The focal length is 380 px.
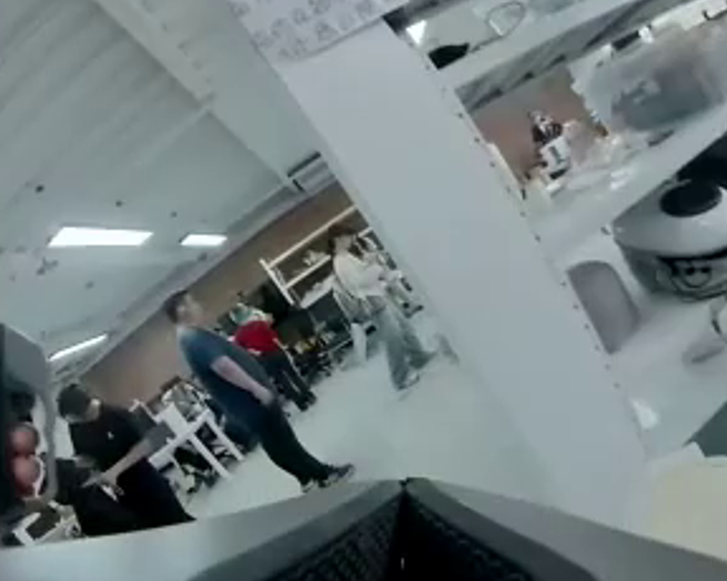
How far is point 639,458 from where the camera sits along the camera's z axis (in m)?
0.76

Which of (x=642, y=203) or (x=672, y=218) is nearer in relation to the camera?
(x=672, y=218)

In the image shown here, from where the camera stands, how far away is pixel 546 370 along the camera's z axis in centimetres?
72.2

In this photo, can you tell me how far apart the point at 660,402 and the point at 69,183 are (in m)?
3.93

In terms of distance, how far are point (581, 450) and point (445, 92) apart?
0.83m

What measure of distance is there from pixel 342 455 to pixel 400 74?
3316mm

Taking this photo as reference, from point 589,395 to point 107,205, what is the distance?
4091 mm

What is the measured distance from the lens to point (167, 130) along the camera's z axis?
2877 millimetres

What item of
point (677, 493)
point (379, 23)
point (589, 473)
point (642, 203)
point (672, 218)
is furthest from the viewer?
point (642, 203)

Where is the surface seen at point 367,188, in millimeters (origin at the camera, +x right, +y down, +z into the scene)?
(5, -183, 675)

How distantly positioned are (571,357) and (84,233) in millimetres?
3195

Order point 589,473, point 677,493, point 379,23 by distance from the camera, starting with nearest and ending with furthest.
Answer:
point 677,493 → point 379,23 → point 589,473

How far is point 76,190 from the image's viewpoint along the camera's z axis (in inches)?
110.61

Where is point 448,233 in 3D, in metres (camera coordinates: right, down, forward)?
(0.154, -0.106, 0.688)

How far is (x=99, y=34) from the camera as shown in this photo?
1.65 metres

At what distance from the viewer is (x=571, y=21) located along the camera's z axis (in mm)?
738

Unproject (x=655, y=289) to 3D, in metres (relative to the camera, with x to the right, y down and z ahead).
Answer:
(0.937, -0.009, 1.031)

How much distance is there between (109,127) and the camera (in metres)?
2.41

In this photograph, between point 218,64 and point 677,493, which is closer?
point 677,493

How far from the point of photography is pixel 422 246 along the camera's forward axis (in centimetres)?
68.8

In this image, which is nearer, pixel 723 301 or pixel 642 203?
pixel 723 301

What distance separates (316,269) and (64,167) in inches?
124.45

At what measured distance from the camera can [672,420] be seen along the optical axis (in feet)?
3.36
